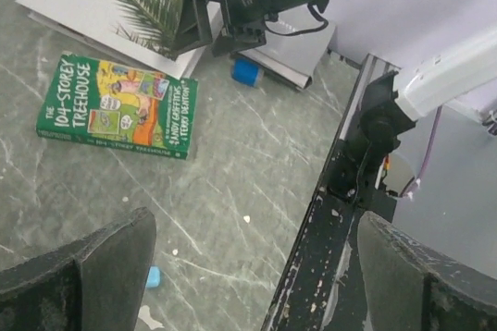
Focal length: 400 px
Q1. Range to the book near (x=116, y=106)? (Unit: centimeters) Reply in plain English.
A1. Measured from the camera, the book near (x=116, y=106) is 55.2 centimeters away.

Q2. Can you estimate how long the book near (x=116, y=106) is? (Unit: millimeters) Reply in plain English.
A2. In real life, the book near (x=116, y=106) is about 196 millimeters long.

